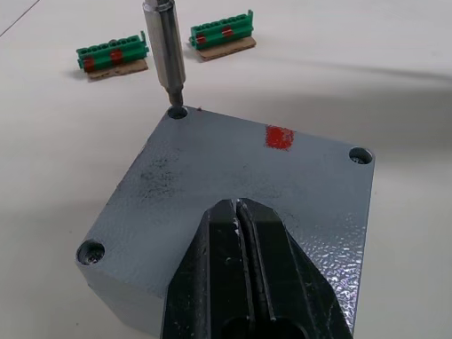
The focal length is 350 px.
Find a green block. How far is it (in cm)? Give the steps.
Position in the image: (210, 35)
Opposite edges: (190, 40), (252, 22)
Span in pixels = √((252 − 190)² + (40 − 22)²) = 65 px
Physical span ≈ 4.7 cm
Distance from the camera = focal length × physical span ÷ span in pixels = 350 × 4.7 ÷ 65 = 25.3 cm
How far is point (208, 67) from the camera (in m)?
0.23
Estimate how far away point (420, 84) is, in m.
0.21
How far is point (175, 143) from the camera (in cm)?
12.2
